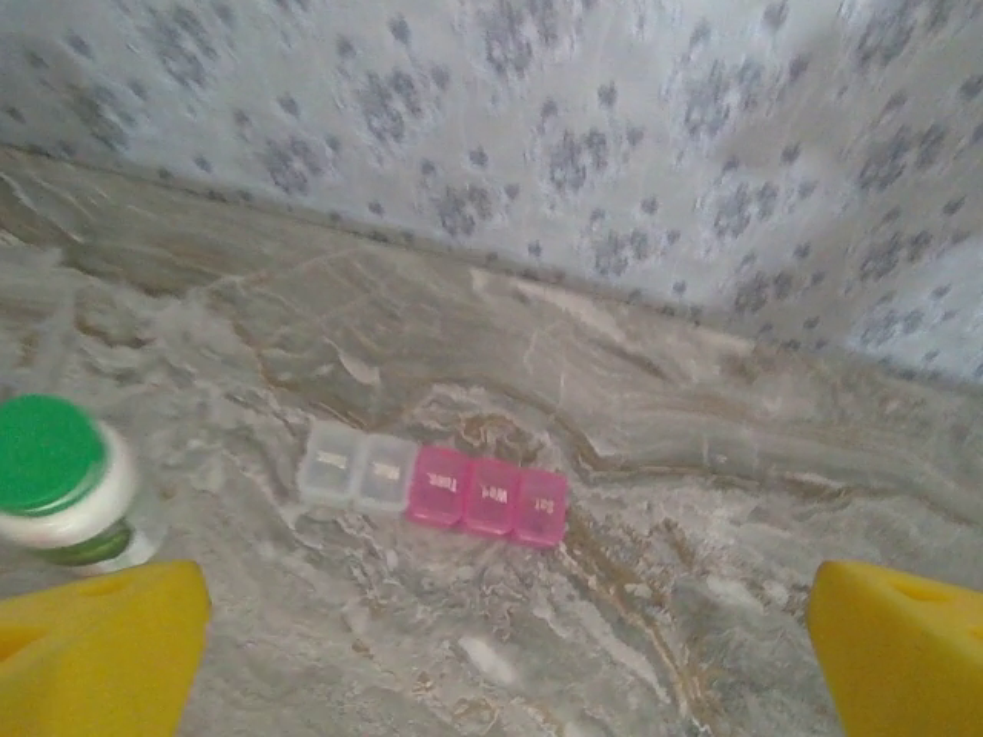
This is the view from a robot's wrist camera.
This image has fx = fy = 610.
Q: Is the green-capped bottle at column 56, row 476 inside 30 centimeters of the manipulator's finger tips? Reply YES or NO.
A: YES.
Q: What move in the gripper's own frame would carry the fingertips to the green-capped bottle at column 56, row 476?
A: 15.3 centimeters left / 4.9 centimeters down / 9.7 centimeters forward.
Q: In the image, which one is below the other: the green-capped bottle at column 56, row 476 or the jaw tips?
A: The jaw tips.
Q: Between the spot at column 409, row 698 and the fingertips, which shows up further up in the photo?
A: The fingertips.
